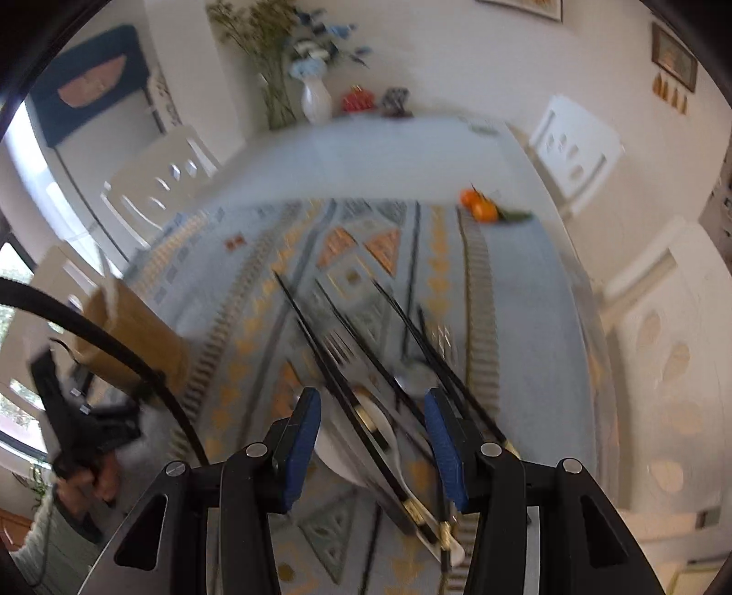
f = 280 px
Along the viewing direction, how far away is the point at x=248, y=300 in centimeters?

Roughly 31.0 cm.

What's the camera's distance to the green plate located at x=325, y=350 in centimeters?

I don't see any green plate in this image.

